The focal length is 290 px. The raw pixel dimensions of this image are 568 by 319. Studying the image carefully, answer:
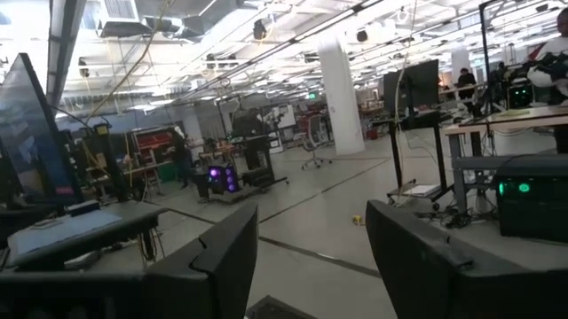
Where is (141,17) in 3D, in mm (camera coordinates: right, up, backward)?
(-1675, 1683, -3334)

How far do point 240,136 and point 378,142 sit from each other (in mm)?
2994

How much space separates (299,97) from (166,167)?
2.686 metres

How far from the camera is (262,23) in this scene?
4449 mm

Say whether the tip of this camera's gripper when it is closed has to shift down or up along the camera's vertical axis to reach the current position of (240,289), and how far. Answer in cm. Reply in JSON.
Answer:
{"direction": "down", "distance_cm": 1.8}

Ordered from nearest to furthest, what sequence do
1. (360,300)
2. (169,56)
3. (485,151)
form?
1. (360,300)
2. (485,151)
3. (169,56)

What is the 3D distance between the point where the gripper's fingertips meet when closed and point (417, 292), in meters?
0.046

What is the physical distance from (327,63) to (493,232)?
369.4cm

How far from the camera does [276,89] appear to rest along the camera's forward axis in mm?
5205

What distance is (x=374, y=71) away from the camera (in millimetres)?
5185

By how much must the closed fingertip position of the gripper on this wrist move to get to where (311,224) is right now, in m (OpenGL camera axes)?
(0.282, -0.680, -2.998)

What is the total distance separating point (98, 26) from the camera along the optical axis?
3101 mm

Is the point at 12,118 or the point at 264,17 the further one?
the point at 264,17

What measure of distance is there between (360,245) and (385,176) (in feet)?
6.489

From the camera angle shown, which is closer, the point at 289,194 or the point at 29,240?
the point at 29,240

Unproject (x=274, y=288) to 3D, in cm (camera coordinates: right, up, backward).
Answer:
(-7.0, -95.7, -212.9)

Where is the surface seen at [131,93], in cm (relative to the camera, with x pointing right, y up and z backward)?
(-238.8, 104.9, -446.1)

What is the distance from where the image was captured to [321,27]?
4771 millimetres

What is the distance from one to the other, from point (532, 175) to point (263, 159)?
3.487 m

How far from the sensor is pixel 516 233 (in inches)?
83.36

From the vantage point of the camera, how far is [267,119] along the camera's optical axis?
510.2cm

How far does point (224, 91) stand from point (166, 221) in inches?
91.28

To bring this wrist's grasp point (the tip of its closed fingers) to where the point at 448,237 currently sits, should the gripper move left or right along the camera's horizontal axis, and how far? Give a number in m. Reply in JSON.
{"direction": "right", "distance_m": 0.032}

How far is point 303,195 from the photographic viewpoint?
4151 millimetres

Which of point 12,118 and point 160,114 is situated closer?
point 12,118

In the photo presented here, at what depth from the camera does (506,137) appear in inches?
119.02

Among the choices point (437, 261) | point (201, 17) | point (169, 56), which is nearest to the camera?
point (437, 261)
